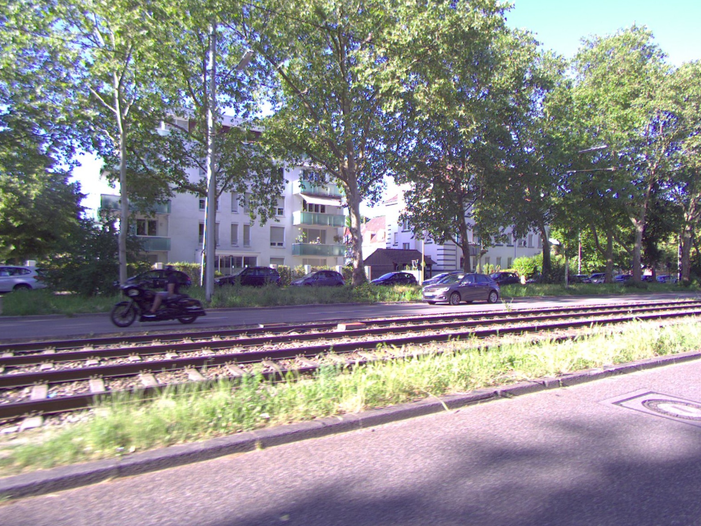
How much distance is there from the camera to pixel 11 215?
28332 mm

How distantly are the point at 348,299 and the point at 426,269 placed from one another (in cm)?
3656

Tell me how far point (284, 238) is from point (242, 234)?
422 centimetres

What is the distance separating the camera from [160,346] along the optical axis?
900cm

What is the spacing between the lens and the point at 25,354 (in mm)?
8153

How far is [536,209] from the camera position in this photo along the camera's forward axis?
124 ft

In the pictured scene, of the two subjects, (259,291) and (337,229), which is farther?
(337,229)

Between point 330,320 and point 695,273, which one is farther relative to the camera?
point 695,273

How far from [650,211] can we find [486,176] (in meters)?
27.5

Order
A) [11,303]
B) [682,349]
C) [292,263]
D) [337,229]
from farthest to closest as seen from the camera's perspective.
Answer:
[337,229]
[292,263]
[11,303]
[682,349]

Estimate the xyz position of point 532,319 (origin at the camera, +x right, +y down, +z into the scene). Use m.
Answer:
(5.66, 1.70, 14.00)

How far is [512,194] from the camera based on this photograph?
122 ft

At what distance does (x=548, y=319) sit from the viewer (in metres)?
14.2

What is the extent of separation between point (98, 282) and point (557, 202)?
31.2 m

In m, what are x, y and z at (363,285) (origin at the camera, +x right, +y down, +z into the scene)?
(0.65, 1.12, 22.73)

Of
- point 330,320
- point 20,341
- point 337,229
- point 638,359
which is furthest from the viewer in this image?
point 337,229

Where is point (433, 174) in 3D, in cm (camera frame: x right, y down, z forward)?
(581, -597, 3141)

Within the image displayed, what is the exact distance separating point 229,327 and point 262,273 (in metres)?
10.3

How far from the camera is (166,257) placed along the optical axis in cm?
3689

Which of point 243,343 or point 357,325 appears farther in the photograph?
point 357,325

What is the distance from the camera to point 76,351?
8.39 metres

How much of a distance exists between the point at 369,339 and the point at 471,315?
615cm

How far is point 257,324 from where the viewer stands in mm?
11516
